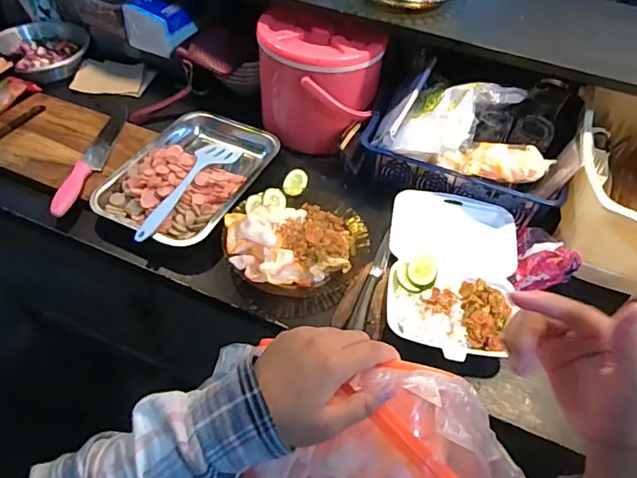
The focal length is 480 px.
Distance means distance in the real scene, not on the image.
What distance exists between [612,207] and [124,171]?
746mm

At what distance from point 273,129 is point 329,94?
0.160 meters

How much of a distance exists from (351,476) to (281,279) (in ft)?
1.066

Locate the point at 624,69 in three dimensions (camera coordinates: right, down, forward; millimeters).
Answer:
(438, -242, 687)

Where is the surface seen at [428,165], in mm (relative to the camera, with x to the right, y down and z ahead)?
(179, -119, 779)

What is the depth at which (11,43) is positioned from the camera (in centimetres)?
102.8

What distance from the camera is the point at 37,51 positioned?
1.039m

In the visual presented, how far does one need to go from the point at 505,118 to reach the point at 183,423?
0.693 metres

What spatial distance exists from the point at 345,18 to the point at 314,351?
655 millimetres

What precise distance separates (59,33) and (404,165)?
32.37 inches

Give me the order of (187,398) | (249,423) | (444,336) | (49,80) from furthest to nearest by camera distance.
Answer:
1. (49,80)
2. (444,336)
3. (187,398)
4. (249,423)

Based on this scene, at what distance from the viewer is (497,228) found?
2.471ft

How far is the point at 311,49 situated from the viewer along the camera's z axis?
0.786 m

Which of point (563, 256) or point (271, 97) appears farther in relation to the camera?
point (271, 97)

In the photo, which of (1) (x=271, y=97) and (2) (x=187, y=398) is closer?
(2) (x=187, y=398)

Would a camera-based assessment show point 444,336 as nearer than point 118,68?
Yes

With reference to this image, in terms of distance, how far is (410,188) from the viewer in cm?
78.6

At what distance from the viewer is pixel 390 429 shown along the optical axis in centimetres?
37.8

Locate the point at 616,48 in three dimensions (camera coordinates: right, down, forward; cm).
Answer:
(45.0, -28.7, 72.4)

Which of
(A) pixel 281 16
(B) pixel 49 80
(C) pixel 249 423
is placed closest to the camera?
(C) pixel 249 423

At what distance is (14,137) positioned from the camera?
2.817ft

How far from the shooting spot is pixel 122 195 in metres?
0.781

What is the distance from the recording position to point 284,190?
81.5cm
